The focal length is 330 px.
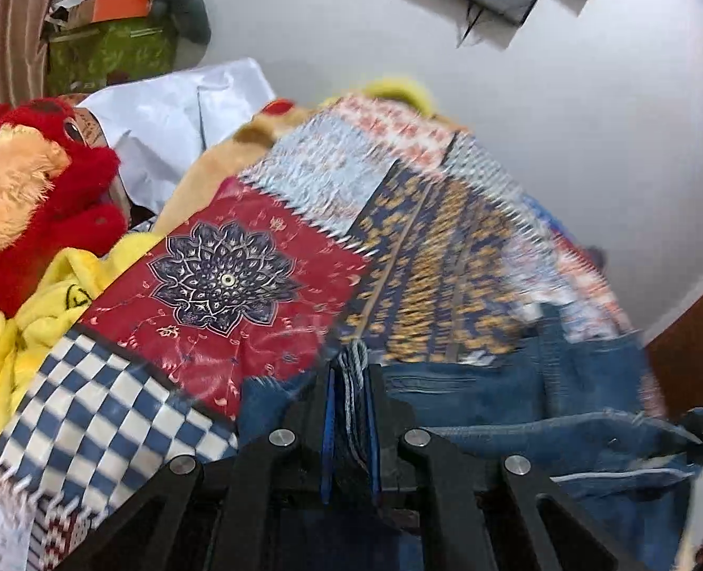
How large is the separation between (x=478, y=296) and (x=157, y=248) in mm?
288

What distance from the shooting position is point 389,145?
406mm

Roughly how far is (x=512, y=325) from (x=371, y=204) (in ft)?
0.64

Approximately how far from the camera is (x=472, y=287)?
30.7 centimetres

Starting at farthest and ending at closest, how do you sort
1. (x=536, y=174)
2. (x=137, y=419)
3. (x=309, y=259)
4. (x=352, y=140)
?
1. (x=536, y=174)
2. (x=352, y=140)
3. (x=309, y=259)
4. (x=137, y=419)

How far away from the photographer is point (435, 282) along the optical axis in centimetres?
29.9

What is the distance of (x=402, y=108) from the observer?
0.48m

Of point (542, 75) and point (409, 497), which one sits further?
point (542, 75)

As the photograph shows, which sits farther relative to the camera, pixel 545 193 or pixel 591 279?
pixel 545 193

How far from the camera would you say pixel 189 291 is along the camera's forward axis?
20.9 centimetres

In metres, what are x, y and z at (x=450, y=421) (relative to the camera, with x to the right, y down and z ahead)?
(0.060, 0.082, 0.177)

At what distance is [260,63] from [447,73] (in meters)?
0.74

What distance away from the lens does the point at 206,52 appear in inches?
40.82

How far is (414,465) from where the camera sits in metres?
0.07

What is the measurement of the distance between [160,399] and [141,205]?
33.1 cm

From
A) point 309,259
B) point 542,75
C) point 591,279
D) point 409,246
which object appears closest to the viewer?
point 309,259

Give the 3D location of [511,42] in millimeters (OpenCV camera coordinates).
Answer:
(586, -895, 826)

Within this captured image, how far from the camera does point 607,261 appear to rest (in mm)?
1323

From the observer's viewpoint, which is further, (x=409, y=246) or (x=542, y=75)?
(x=542, y=75)

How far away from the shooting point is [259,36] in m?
0.98

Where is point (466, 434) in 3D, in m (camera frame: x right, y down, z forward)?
(0.059, 0.076, 0.146)

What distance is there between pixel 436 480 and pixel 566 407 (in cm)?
19.4

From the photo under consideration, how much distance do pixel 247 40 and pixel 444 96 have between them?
83.1 cm
